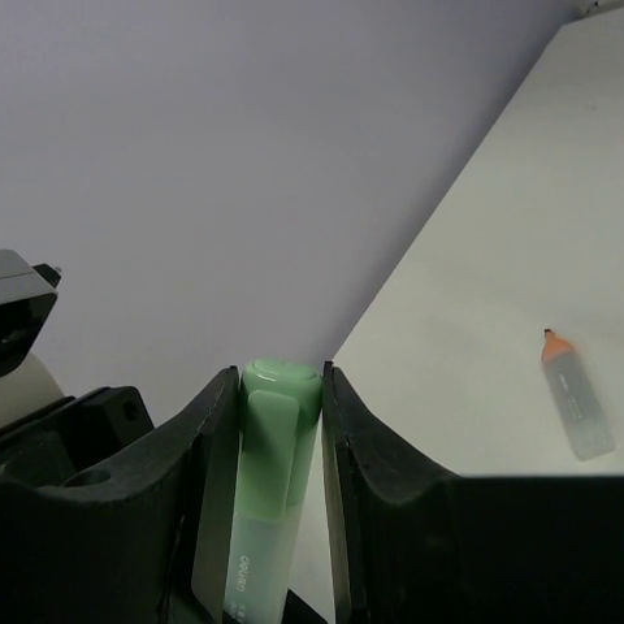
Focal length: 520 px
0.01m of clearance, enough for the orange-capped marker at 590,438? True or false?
False

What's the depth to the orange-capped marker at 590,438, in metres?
About 0.314m

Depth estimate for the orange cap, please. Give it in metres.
About 0.368m

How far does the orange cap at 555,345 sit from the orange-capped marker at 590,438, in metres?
About 0.077m

